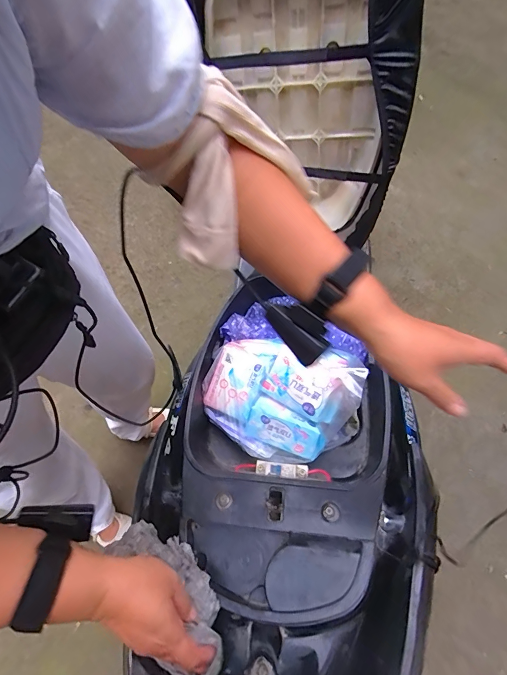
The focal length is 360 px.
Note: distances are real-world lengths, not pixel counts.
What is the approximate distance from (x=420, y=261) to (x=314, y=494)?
1.31 meters

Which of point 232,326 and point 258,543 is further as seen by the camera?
point 232,326

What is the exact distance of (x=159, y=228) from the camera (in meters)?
1.59

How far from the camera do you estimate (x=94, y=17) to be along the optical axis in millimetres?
200

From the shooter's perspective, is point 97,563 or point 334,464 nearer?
point 97,563

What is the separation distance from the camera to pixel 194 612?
1.238 feet

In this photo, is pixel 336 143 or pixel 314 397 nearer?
pixel 314 397

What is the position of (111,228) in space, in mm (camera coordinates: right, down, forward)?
(-652, -498, 1649)

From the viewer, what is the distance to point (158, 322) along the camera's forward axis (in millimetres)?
1388

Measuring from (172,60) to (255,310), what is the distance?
572mm

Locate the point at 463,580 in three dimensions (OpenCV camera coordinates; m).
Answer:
(0.588, 0.680, 1.008)

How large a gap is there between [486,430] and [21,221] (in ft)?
4.61

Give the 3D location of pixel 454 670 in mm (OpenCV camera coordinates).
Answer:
(525, 871, 939)

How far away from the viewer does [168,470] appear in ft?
1.84

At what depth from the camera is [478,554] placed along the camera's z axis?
103.0cm

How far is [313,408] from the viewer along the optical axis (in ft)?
1.81

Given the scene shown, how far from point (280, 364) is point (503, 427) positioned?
41.62 inches

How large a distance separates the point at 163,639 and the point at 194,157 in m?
0.43

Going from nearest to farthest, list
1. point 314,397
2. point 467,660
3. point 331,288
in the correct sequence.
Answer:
point 331,288
point 314,397
point 467,660

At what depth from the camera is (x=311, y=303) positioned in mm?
336

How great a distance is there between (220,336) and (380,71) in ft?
1.57

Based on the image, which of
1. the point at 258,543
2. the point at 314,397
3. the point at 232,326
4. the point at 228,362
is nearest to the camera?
the point at 258,543

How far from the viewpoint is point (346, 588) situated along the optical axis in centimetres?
39.0
